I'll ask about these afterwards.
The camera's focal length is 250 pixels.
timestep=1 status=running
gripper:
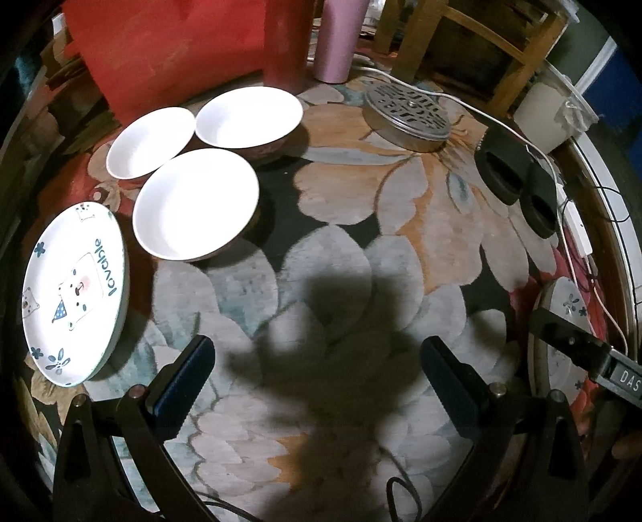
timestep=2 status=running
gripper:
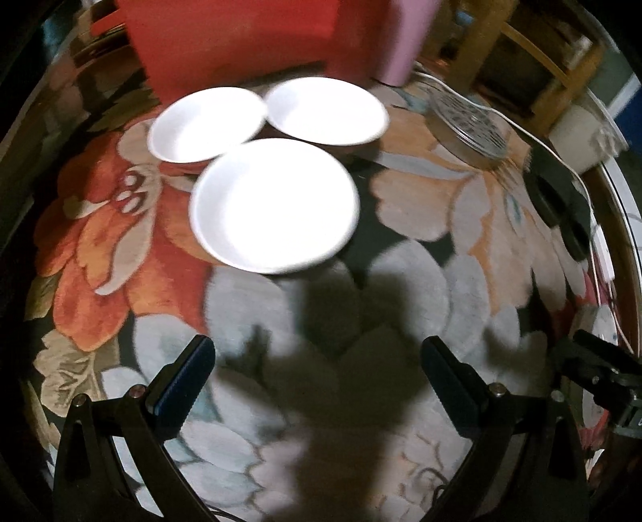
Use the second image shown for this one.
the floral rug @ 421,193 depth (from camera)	24 cm.
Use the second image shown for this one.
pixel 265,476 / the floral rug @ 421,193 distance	30 cm.
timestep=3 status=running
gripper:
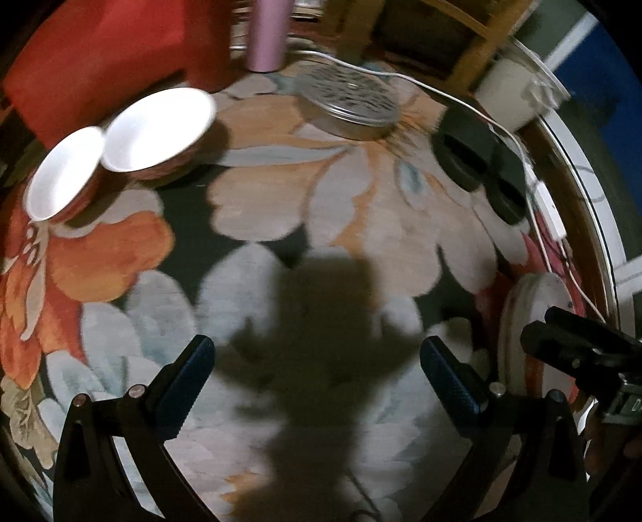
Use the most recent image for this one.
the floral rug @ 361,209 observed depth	23 cm.
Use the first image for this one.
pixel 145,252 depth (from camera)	20 cm.
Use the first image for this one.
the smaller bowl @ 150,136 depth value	21 cm.
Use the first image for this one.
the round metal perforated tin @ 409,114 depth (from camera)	27 cm.
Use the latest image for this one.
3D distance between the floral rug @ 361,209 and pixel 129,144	25 cm.
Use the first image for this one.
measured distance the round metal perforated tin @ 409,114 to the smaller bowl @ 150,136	33 cm.
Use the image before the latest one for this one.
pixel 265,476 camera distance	14 cm.
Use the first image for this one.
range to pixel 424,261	24 cm.
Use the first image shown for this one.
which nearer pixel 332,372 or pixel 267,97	Pixel 332,372.
